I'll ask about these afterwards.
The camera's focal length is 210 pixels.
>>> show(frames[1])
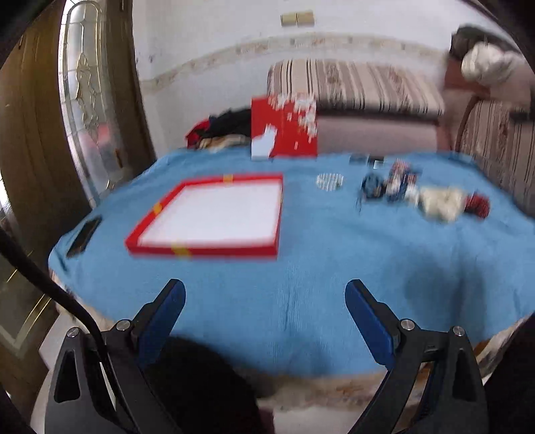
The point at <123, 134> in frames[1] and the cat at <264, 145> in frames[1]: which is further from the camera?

the point at <123, 134> in frames[1]

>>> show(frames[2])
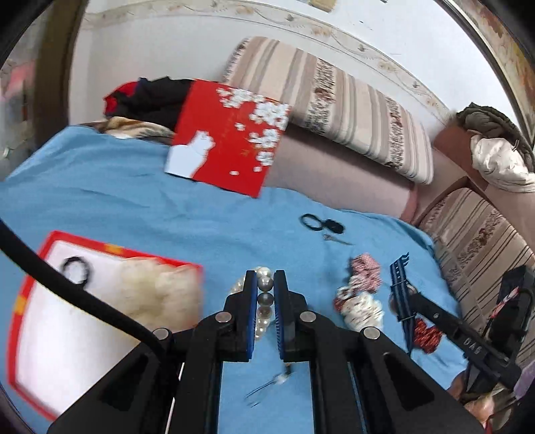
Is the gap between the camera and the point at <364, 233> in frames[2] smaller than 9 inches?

no

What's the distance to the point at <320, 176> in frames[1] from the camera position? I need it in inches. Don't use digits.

twenty inches

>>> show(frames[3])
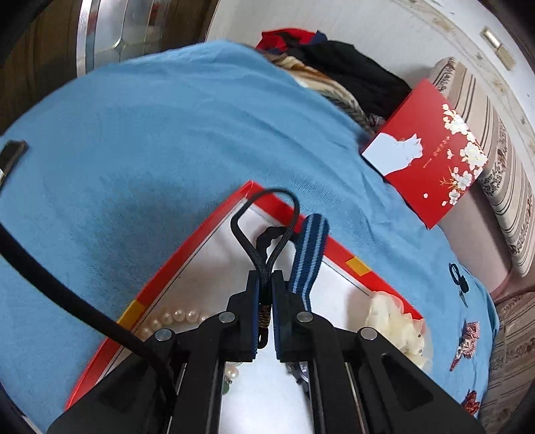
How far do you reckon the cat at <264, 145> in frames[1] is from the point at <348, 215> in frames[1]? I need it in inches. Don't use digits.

eighteen inches

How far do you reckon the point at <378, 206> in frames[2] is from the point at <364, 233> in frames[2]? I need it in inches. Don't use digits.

seven inches

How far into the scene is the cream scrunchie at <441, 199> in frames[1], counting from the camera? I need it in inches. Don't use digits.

twelve inches

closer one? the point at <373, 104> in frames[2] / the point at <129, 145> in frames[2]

the point at <129, 145> in frames[2]

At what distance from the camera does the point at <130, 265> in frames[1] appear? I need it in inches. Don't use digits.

eleven inches

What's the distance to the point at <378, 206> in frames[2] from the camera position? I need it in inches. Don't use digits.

twenty-five inches

